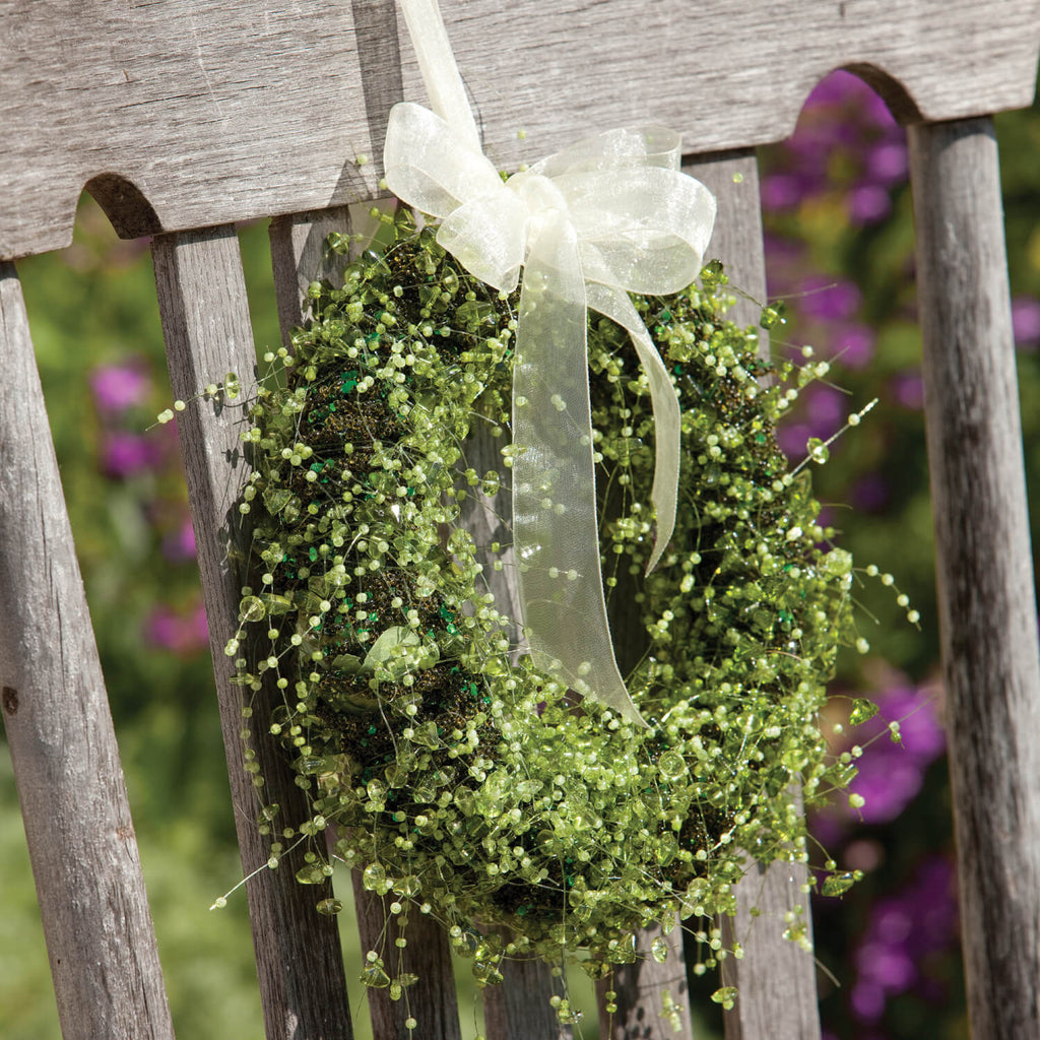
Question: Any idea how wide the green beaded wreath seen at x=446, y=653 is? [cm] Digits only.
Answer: 22.5

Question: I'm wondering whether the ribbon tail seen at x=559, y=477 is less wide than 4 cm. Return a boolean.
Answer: True

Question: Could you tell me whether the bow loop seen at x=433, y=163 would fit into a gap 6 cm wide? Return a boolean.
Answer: True

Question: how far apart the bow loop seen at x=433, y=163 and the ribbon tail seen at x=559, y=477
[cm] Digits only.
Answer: 11.8

